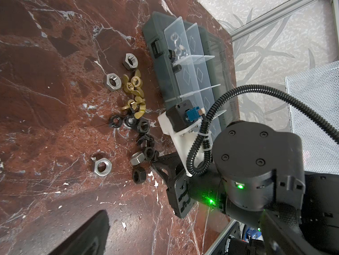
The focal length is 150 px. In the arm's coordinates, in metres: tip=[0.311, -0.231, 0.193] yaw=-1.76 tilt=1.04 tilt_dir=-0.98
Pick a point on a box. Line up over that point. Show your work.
Box: at (158, 45)
Spot straight below the gripper: (82, 189)
Gap right in the image ≈ 0.088 m
Gap up in the image ≈ 0.239 m
Image right, in the arm's axes = (cos(yaw), sin(yaw)) = (cos(-1.76), sin(-1.76)) = (-0.188, -0.982)
Image up, in the arm's axes = (-sin(yaw), cos(yaw)) = (0.982, -0.188)
Move = gap right × image right + gap up × image up = 0.088 × (-0.188, -0.982) + 0.239 × (0.982, -0.188) = (0.218, -0.131) m
Target = tip + move = (0.311, -0.231) + (0.218, -0.131) = (0.529, -0.362) m
Distance to move = √(0.218² + (-0.131)²) = 0.254 m
Lined up before the move (within 0.02 m)? 0.254 ≥ 0.02, so no
